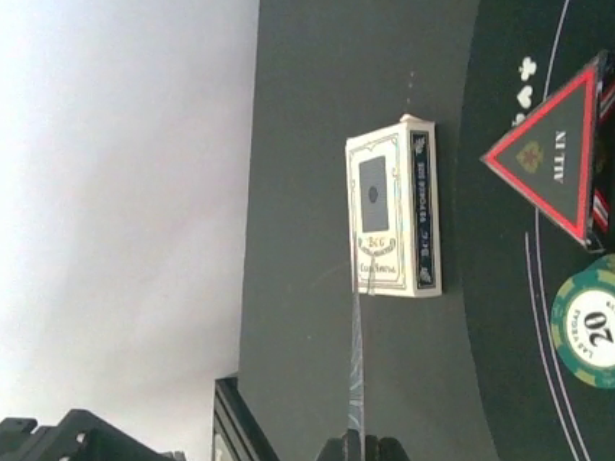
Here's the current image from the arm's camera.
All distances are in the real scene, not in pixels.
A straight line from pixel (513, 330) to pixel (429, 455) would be 10.3 cm long.
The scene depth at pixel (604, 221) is 19.5 cm.
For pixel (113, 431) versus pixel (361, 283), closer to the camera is pixel (113, 431).
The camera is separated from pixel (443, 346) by 28.8 cm.
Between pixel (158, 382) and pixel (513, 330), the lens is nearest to pixel (513, 330).
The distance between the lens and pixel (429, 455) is 30.1 cm.
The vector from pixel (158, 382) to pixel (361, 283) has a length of 42.6 cm.
